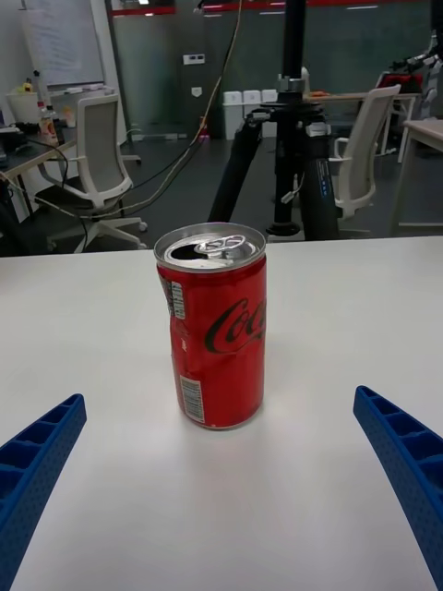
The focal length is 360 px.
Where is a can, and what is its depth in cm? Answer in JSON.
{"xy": [216, 290], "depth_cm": 15.3}
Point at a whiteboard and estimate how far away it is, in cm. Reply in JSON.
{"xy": [62, 42], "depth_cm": 315.0}
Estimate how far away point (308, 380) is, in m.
0.231
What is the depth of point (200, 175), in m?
4.129
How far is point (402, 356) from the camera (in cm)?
24.5
